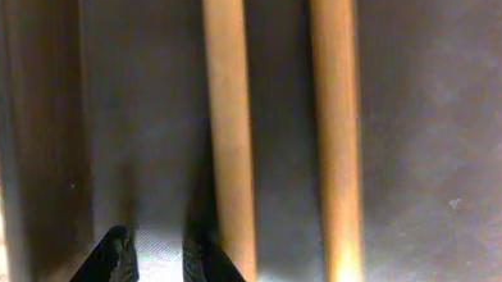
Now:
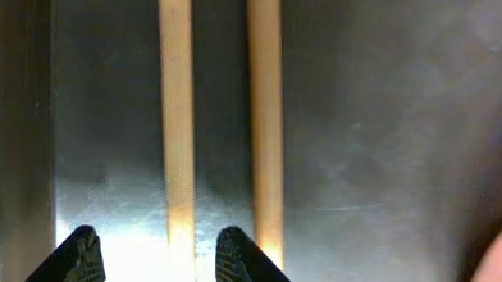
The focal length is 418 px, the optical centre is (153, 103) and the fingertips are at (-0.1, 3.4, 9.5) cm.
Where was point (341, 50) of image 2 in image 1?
[434, 114]
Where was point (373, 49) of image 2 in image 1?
[475, 111]
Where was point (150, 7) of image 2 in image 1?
[198, 76]
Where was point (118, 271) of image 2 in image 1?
out of view
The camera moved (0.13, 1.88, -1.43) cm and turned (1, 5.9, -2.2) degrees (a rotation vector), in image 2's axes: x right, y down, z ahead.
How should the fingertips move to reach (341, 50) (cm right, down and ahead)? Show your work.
Same point in image 1: (434, 114)
Lens distortion: small
Without the rotation = (434, 114) rotated by (-1, -5.9, 2.2) degrees = (375, 130)
Shift in y = 130 - 50 = 80 px
Pixels from centre = 130 - 103 = 27 px
Depth = (focal length * move down - pixels from centre * move ahead) / shift = (418 * 1.88 - 27 * (-1.43)) / 80 = (785.84 - (-38.61)) / 80 = 824.45 / 80 = 10.3 cm
Right of the camera = (x - centre x) * depth / focal length = (341 - 153) * 10.3 / 418 = 4.6 cm
Down from the camera = (y - centre y) * depth / focal length = (50 - 103) * 10.3 / 418 = -1.3 cm
From the fingertips = (right, down, depth) - fingertips = (4.6, -1.3, 10.3) - (-0.1, 3.4, 9.5) = (4.7, -4.7, 0.8) cm
Between the fingers? no
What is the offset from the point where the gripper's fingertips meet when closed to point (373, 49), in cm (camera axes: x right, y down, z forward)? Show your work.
Same point in image 1: (475, 111)
Lens distortion: small
Without the rotation = (475, 111) rotated by (-1, -5.9, 2.2) degrees = (411, 128)
Shift in y = 128 - 49 = 79 px
Pixels from centre = 128 - 103 = 25 px
Depth = (focal length * move down - pixels from centre * move ahead) / shift = (418 * 1.88 - 25 * (-1.43)) / 79 = (785.84 - (-35.75)) / 79 = 821.59 / 79 = 10.4 cm
Right of the camera = (x - centre x) * depth / focal length = (373 - 153) * 10.4 / 418 = 5.5 cm
Down from the camera = (y - centre y) * depth / focal length = (49 - 103) * 10.4 / 418 = -1.3 cm
From the fingertips = (right, down, depth) - fingertips = (5.5, -1.3, 10.4) - (-0.1, 3.4, 9.5) = (5.6, -4.7, 0.9) cm
Between the fingers? no
